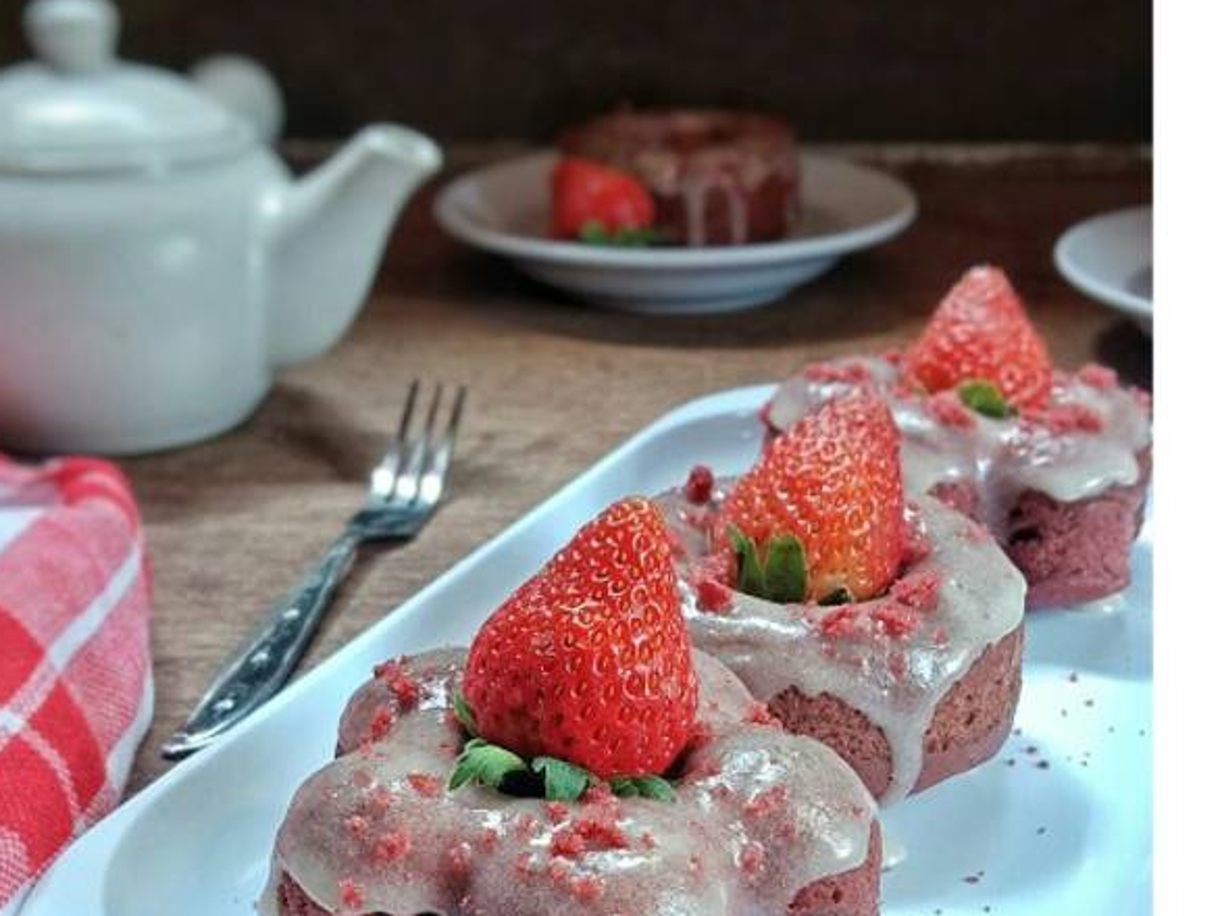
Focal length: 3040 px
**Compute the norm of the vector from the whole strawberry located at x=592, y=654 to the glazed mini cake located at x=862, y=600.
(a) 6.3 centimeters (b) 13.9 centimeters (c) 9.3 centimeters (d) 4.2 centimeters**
(c)

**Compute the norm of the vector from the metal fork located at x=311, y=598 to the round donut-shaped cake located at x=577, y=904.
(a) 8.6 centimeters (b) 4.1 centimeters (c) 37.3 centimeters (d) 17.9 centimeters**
(d)

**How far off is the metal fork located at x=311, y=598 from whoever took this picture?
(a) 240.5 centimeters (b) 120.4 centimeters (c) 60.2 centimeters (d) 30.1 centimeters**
(c)

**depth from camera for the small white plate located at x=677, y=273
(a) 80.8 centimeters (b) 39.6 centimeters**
(a)

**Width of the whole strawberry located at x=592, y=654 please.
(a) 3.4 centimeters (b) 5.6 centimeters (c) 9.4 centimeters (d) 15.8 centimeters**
(a)

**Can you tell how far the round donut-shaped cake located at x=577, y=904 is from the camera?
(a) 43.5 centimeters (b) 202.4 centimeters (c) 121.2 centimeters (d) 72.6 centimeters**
(a)

